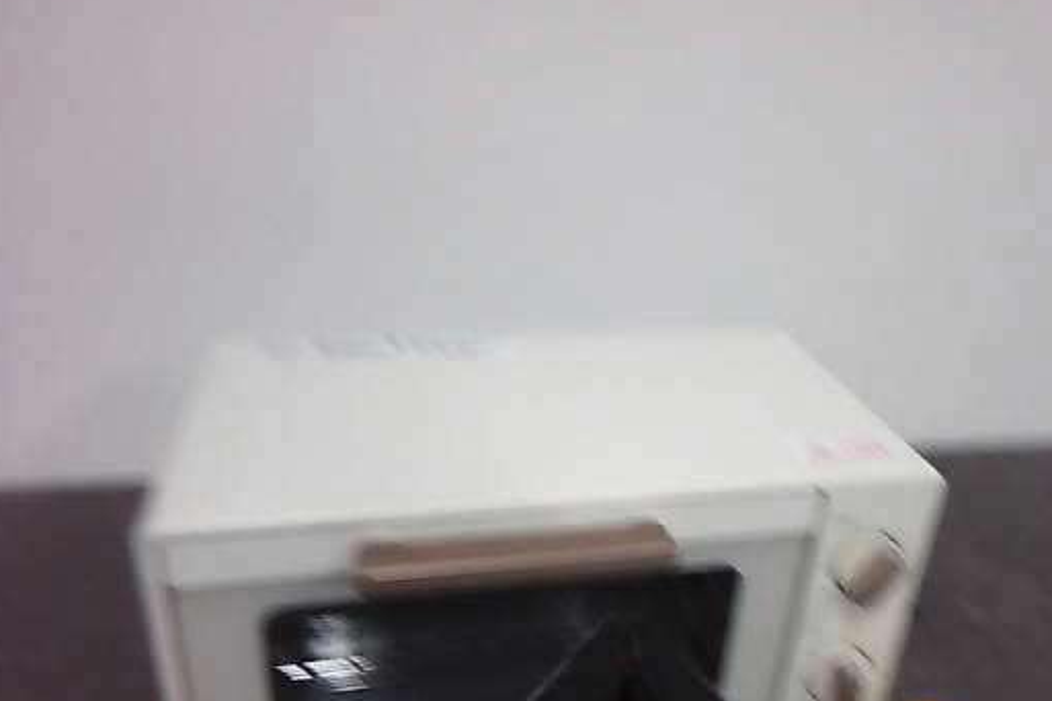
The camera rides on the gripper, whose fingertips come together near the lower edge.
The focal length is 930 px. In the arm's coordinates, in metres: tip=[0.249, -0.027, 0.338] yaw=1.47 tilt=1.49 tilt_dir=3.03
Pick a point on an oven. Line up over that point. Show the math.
Oven: at (507, 501)
Spot straight below the gripper: below the image
Offset right in the image ≈ -0.044 m
Offset up in the image ≈ 0.254 m
Image right, in the arm's axes = (cos(yaw), sin(yaw)) = (cos(1.47), sin(1.47)) = (0.101, 0.995)
Image up, in the arm's axes = (-sin(yaw), cos(yaw)) = (-0.995, 0.101)
Move = offset right × image right + offset up × image up = -0.044 × (0.101, 0.995) + 0.254 × (-0.995, 0.101) = (-0.257, -0.018) m
New position = tip + move = (0.249, -0.027) + (-0.257, -0.018) = (-0.008, -0.045) m
Length of the move = √((-0.257)² + (-0.018)²) = 0.258 m
Lined up already (within 0.02 m)? 0.258 ≥ 0.02, so no
